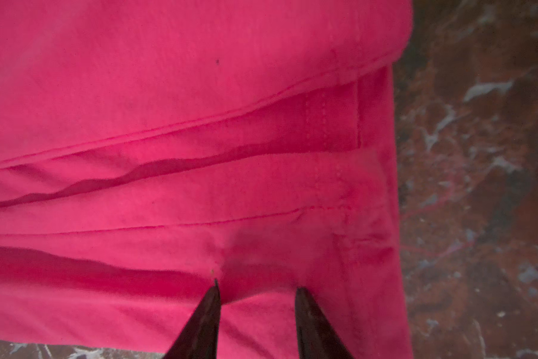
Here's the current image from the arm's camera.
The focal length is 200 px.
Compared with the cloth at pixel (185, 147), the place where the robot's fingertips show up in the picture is lower.
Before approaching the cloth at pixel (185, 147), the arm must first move 0.029 m to the left and 0.060 m up.
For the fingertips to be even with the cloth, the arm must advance 0.024 m.
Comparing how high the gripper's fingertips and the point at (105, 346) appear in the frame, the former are higher.
